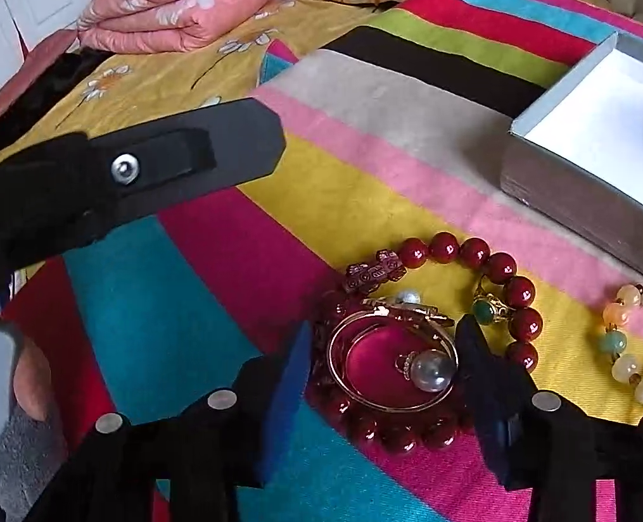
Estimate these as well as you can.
Work out how far the point at x=168, y=436 is from the camera's viewpoint. No need to be exact. -> 76 mm.
Please compare the point at x=124, y=20 and the point at x=275, y=159 and say which is nearer to the camera. -> The point at x=275, y=159.
Camera-to-point at x=223, y=205 range? No need to be exact. -> 192 mm.
